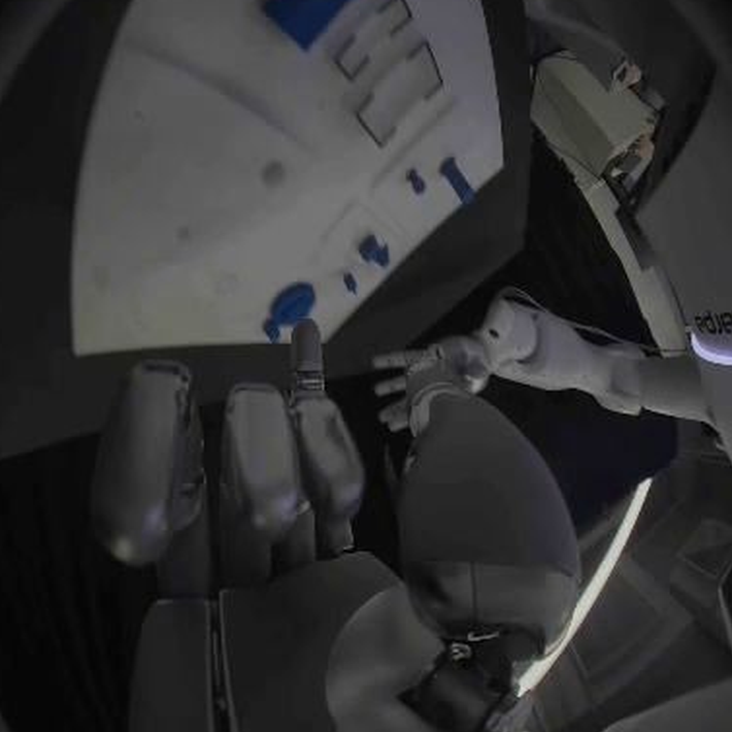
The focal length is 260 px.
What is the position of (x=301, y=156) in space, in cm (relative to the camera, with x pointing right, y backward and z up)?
(-4.6, -17.2, 12.7)

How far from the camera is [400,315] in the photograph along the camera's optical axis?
23.39 inches

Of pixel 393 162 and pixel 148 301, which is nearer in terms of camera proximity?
pixel 148 301

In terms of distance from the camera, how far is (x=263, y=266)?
0.251 m

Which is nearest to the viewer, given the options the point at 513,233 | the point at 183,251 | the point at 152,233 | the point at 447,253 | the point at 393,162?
the point at 152,233

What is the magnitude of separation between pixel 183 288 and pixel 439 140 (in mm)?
270

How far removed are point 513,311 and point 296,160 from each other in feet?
1.196

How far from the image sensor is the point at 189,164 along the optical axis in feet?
0.406

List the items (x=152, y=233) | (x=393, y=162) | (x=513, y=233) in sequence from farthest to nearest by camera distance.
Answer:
1. (x=513, y=233)
2. (x=393, y=162)
3. (x=152, y=233)

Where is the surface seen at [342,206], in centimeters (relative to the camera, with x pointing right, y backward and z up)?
(-2.2, -24.8, 12.9)

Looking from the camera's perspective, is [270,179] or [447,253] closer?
[270,179]

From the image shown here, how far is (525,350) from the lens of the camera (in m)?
0.398

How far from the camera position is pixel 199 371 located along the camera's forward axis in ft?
1.062

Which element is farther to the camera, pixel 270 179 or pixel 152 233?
pixel 270 179

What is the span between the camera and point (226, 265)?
0.215 metres

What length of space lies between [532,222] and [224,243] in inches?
57.65

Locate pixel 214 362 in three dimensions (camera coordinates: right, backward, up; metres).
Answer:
(-0.212, -0.332, 0.009)

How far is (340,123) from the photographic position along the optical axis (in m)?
0.175

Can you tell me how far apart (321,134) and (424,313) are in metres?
0.534

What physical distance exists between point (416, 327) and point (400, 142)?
0.520 meters

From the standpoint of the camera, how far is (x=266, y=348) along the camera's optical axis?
393 millimetres

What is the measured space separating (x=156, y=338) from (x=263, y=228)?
151 mm

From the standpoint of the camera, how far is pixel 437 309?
712 mm
